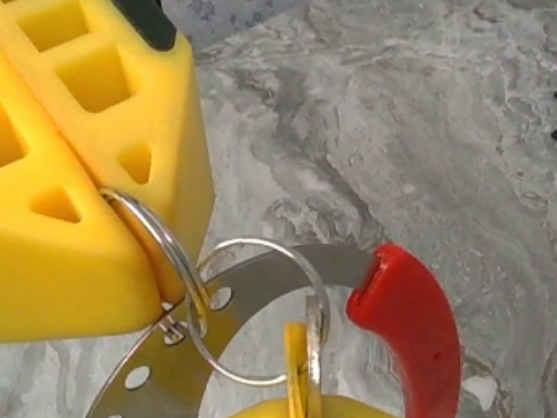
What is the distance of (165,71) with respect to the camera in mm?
96

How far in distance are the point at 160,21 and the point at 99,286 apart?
0.146 ft

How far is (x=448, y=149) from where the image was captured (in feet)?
1.696

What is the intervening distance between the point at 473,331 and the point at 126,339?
9.27 inches

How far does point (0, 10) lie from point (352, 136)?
474mm

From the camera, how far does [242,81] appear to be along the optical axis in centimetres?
67.0

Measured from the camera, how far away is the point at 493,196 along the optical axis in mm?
467

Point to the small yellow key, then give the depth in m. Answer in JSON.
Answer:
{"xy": [299, 396], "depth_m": 0.075}

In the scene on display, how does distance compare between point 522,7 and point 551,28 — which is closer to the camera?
point 551,28

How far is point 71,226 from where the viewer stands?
0.081m

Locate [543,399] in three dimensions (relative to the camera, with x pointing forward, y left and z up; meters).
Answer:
(0.347, -0.147, -0.106)

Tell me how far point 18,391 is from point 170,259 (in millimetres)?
406

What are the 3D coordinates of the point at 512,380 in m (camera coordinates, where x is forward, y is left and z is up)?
(0.359, -0.135, -0.098)

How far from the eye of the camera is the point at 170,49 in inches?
3.90

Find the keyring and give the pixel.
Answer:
(257, 271)

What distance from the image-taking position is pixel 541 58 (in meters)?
0.578

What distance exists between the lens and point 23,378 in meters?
0.444

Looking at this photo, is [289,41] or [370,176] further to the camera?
[289,41]

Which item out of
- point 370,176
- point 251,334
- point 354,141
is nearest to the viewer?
point 251,334
